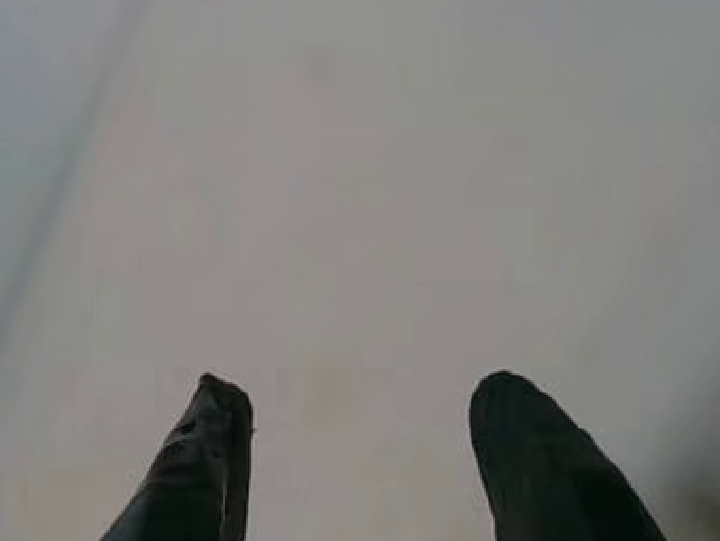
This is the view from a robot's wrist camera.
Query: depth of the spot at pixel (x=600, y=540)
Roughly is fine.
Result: 0.07 metres.
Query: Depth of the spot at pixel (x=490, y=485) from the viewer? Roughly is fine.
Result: 0.10 metres.
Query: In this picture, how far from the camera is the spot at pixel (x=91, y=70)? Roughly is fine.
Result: 0.90 metres.
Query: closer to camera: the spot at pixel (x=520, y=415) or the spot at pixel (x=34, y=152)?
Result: The spot at pixel (x=520, y=415).
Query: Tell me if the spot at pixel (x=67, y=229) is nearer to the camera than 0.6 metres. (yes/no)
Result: No.
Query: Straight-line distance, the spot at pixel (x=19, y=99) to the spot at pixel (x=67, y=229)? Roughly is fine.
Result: 0.19 metres.
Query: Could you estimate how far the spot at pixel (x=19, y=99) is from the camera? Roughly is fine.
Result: 0.88 metres.
